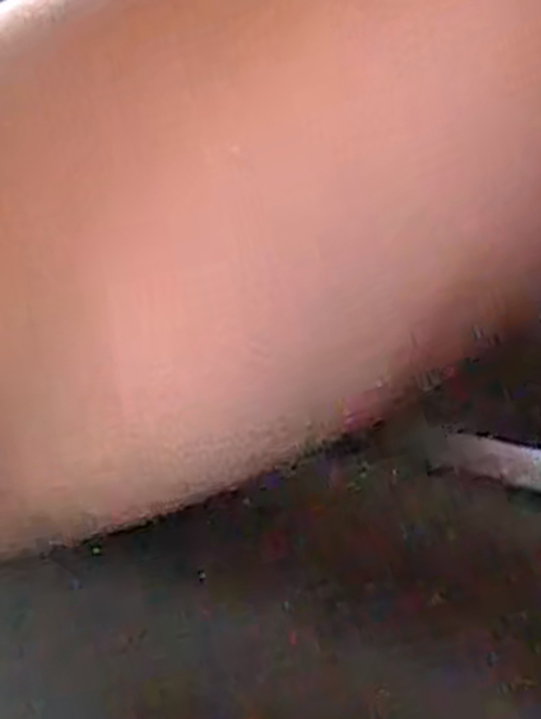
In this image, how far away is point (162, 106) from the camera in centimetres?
16.9

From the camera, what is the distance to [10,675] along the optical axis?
217 mm

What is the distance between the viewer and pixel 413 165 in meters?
0.17

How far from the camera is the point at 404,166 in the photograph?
17.0cm
